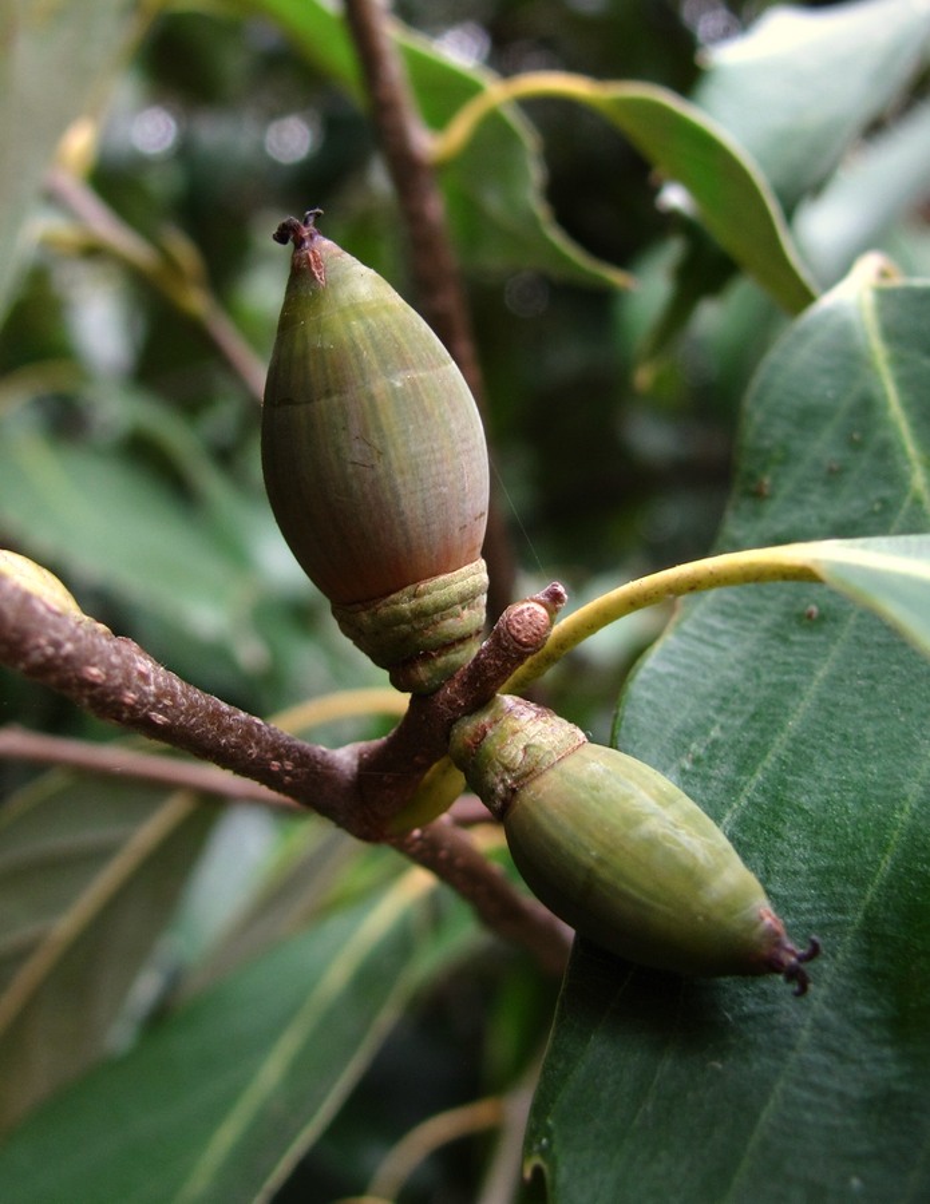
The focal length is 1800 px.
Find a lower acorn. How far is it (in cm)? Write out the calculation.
Pixel: (621, 848)
Opposite edges: (460, 720), (803, 993)
Apparent size = sqrt((803 - 460)**2 + (993 - 720)**2) = 438 px
Physical size ~ 2.2 cm
Depth = focal length * physical size / apparent size = 1800 * 2.2 / 438 = 9.0 cm
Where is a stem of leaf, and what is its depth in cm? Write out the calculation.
Pixel: (664, 591)
Opposite edges: (503, 688), (811, 546)
Apparent size = sqrt((811 - 503)**2 + (688 - 546)**2) = 339 px
Physical size ~ 1.8 cm
Depth = focal length * physical size / apparent size = 1800 * 1.8 / 339 = 9.6 cm
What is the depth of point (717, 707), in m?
0.106
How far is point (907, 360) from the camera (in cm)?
12.5
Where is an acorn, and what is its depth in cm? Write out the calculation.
Pixel: (378, 466)
Opposite edges: (309, 213), (434, 686)
Apparent size = sqrt((434 - 309)**2 + (686 - 213)**2) = 489 px
Physical size ~ 2.5 cm
Depth = focal length * physical size / apparent size = 1800 * 2.5 / 489 = 9.2 cm
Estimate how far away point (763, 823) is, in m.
0.099
